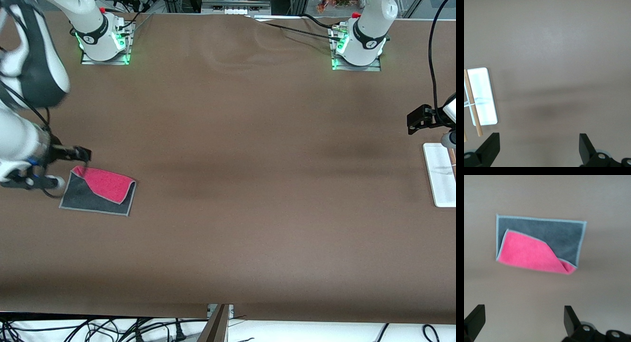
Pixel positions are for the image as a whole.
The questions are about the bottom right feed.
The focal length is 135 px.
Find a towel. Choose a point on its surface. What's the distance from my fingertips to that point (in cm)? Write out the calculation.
Where the fingertips would meet: at (525, 308), depth ≈ 16.4 cm
Towel: at (540, 244), depth ≈ 37.8 cm
Forward = object depth − fingertip depth = 37.8 − 16.4 = 21.4 cm
Right of the fingertips ≈ 2.7 cm
Down from the fingertips ≈ -10.0 cm
Total distance = √(forward² + right² + down²) = √(21.4² + 2.7² + (-10.0)²) = 23.8 cm
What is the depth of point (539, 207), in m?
0.355
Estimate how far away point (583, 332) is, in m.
0.099
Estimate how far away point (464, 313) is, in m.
0.440
